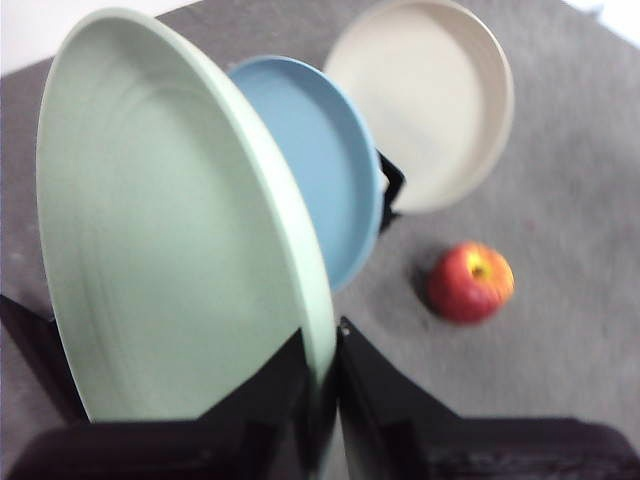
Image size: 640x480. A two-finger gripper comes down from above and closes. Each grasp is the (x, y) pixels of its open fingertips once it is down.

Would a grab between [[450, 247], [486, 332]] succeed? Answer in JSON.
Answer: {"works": true}

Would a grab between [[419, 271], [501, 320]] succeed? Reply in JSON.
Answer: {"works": true}

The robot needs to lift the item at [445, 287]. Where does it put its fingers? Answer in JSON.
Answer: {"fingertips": [[427, 257], [503, 320]]}

